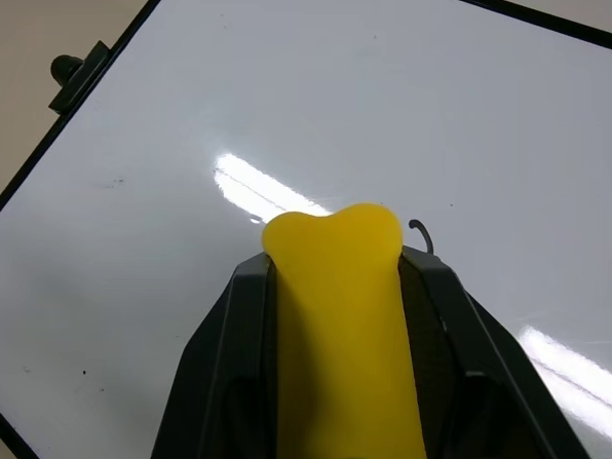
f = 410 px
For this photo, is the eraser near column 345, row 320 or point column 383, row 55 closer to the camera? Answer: eraser near column 345, row 320
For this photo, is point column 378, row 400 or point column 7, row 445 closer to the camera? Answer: point column 378, row 400
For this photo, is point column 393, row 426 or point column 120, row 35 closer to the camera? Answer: point column 393, row 426
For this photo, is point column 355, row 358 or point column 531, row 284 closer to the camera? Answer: point column 355, row 358
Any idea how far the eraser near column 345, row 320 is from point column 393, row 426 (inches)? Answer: 0.9
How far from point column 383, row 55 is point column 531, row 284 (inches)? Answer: 3.3
